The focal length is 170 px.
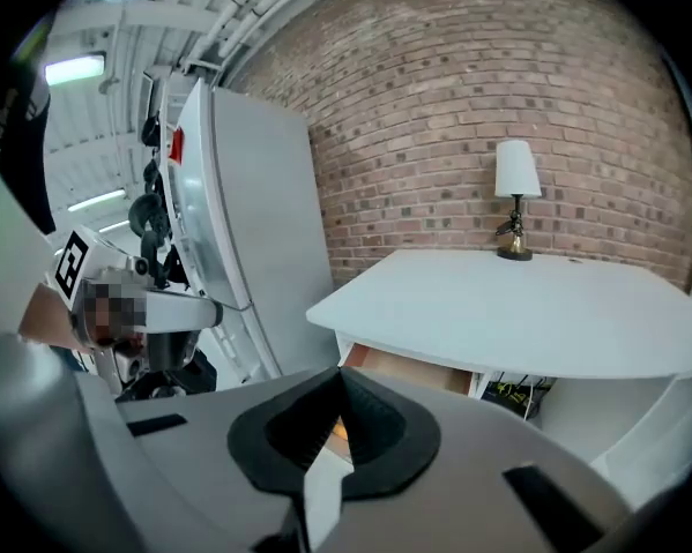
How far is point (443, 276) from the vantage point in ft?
1.512

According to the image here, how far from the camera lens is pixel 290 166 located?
2.312 feet

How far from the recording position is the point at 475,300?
31.9cm

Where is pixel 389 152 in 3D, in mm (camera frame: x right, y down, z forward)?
(199, -553, 678)

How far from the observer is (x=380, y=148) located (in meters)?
0.689

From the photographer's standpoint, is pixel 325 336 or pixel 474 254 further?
pixel 325 336

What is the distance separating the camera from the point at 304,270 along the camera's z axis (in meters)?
0.833

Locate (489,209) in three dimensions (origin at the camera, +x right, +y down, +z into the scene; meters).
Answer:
(0.564, -0.264, 0.556)

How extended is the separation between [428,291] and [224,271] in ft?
2.034

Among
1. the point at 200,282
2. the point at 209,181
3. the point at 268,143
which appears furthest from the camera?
the point at 200,282

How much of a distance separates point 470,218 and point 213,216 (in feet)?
3.075

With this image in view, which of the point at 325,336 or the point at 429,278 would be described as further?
the point at 325,336

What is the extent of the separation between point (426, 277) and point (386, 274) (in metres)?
0.123

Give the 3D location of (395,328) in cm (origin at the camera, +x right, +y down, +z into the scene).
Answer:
(8.6, 8.9, 28.8)

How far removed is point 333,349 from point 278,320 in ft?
1.716

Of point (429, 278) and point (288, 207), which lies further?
point (288, 207)

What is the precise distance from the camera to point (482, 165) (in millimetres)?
511

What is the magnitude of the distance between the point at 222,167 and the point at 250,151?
0.142m

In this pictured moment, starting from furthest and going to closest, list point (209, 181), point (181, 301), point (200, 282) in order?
point (200, 282)
point (209, 181)
point (181, 301)

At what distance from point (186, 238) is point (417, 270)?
1.114 meters

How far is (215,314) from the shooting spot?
136 mm

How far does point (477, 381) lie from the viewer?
25.6 centimetres

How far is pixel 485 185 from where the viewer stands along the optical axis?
1.745 feet
